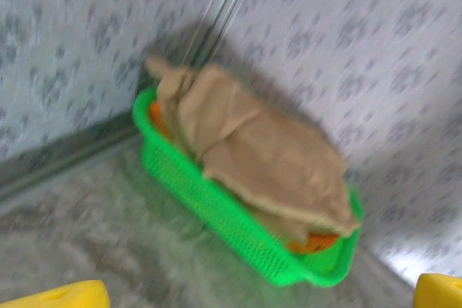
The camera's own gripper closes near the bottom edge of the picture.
- Is the gap between the fingertips and the trousers at (266, 158) smaller than 20 cm? (Y/N)
- N
- What is the remaining forward travel for the fingers to reach the green basket at (235, 221)?
- about 26.9 cm
- Estimate how far the green basket at (235, 221) sits to the left or right of the gripper tips.
- left 2.9 cm
- Measure the gap from the fingertips to the orange garment at (313, 242).
- about 37.3 cm
